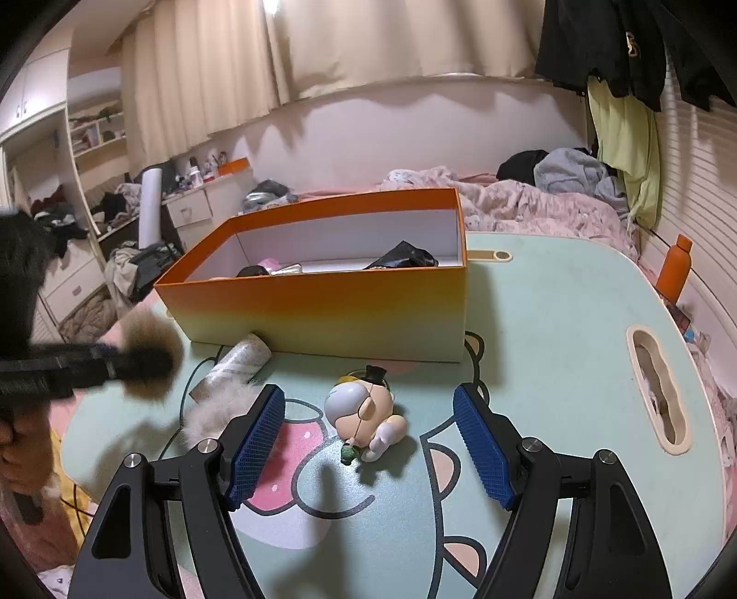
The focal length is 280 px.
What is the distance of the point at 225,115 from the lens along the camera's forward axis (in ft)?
3.90

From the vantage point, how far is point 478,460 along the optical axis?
83 millimetres

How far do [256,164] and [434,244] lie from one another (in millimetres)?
1651

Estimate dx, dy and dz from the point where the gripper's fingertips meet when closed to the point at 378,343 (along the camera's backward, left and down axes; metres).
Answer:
(-0.042, -0.005, -0.018)

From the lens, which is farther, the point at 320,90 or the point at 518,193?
the point at 320,90

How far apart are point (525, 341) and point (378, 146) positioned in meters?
1.37

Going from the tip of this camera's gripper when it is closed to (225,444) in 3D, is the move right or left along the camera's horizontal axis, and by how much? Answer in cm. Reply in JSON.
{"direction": "left", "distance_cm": 4.5}

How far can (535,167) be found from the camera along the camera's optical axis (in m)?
0.90

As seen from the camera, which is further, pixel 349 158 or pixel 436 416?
pixel 349 158

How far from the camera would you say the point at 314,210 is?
25.5cm

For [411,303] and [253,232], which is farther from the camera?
[253,232]

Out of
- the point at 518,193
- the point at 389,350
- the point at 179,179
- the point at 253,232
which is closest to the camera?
the point at 389,350

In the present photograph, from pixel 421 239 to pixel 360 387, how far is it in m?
0.16

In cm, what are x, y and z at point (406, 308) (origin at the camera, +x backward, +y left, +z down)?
(-14.7, -2.0, -0.2)

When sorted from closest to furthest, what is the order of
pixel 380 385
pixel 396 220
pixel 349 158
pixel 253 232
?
pixel 380 385 < pixel 396 220 < pixel 253 232 < pixel 349 158

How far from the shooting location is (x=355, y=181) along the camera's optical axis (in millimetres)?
1394

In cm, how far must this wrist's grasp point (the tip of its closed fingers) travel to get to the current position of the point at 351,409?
1.3

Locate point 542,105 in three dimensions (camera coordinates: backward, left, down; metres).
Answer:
(-0.845, -0.795, -0.951)

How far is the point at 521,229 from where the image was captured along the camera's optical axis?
66.2 cm

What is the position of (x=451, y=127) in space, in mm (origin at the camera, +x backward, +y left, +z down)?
(-1078, -389, -870)

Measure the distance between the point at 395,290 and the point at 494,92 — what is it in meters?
1.36

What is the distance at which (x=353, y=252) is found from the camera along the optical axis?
0.27 m

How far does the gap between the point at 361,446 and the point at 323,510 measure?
0.04 metres

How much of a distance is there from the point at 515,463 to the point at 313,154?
1.61 meters

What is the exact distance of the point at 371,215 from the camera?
24.1cm

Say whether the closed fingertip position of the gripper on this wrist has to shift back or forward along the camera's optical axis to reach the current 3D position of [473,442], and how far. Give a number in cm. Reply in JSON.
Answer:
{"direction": "back", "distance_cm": 4.0}

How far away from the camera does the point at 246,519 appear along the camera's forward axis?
109 millimetres
